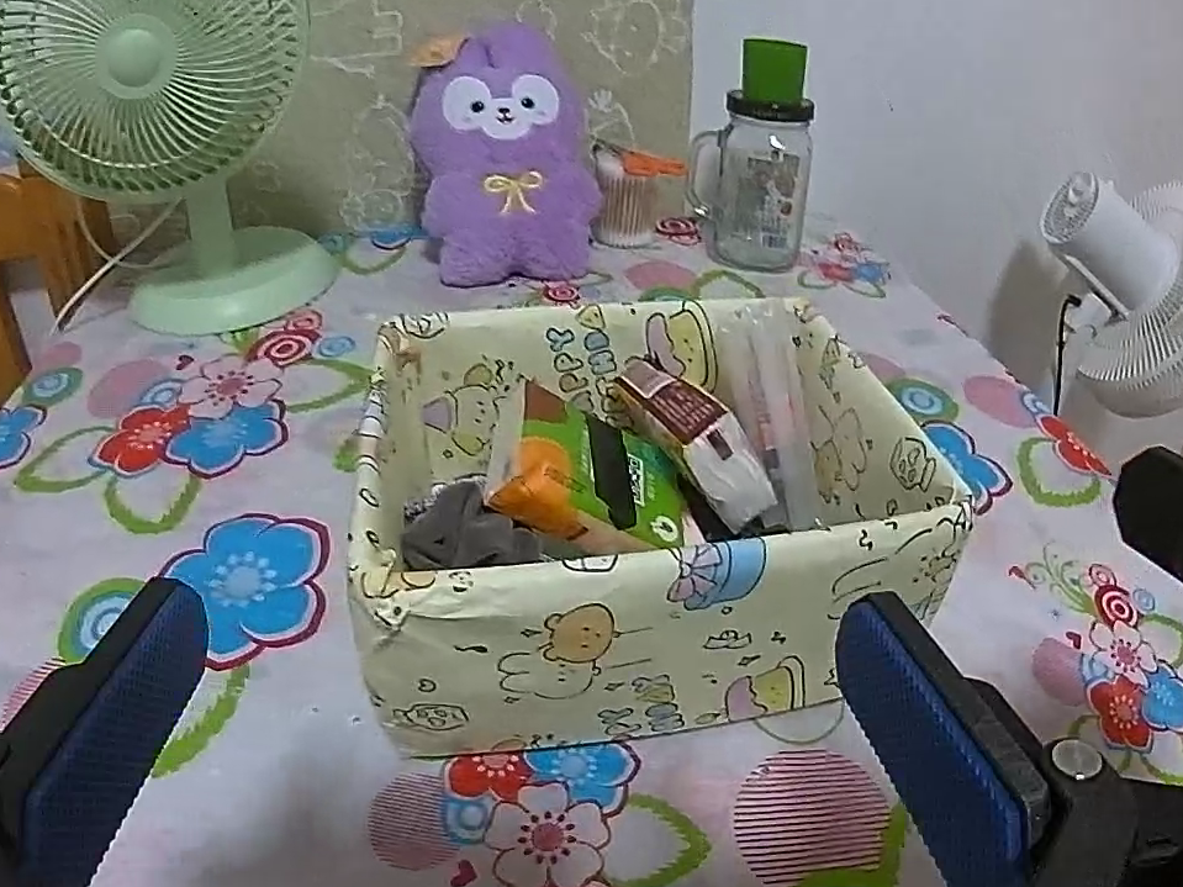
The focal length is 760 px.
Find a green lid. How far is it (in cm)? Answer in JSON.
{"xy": [772, 66], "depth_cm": 52.5}
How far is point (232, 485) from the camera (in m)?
0.376
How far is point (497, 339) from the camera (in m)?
0.321
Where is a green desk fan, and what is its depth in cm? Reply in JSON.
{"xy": [149, 21], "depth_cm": 37.0}
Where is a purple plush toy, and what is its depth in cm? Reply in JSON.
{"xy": [498, 121], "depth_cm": 55.9}
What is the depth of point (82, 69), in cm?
37.5
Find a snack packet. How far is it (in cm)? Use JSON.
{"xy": [574, 478], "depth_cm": 25.5}
